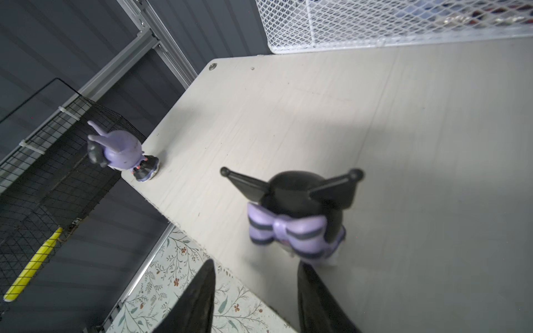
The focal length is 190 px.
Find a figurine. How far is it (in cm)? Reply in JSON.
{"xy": [113, 148], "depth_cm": 15.3}
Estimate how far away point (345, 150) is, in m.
0.123
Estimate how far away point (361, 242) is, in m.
0.095
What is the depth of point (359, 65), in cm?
15.6
